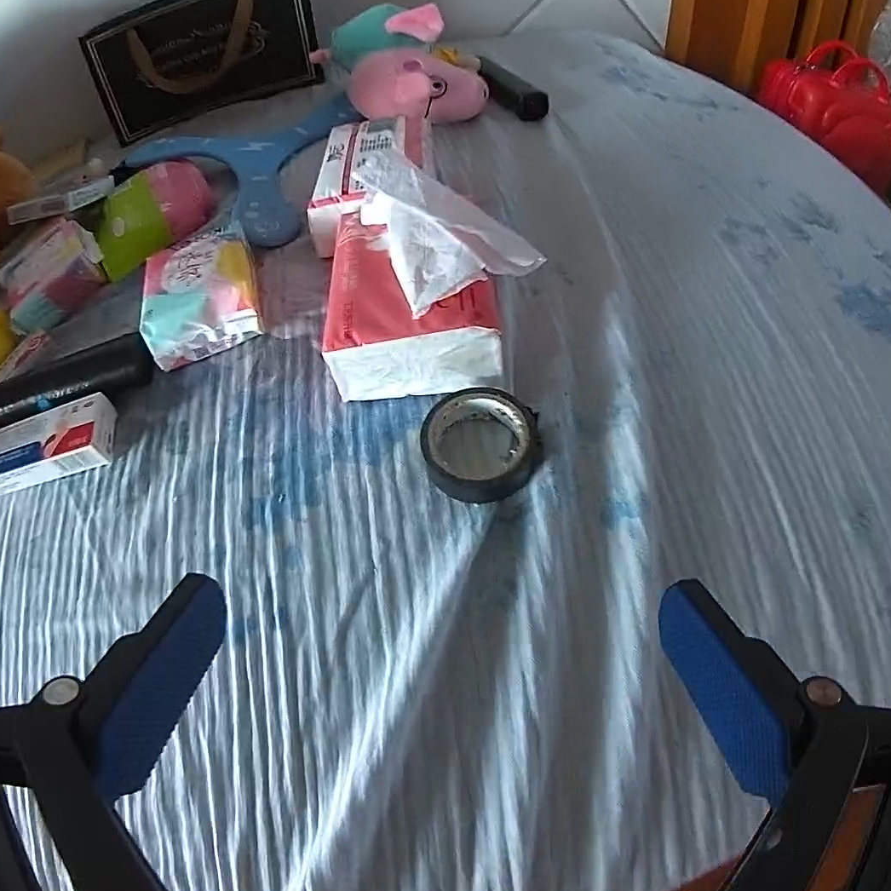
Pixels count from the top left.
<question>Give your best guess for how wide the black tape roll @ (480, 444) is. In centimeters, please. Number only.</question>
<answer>5.7</answer>
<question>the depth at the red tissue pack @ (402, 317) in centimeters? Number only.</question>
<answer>24.7</answer>
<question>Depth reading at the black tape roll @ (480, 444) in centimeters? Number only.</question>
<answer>26.5</answer>
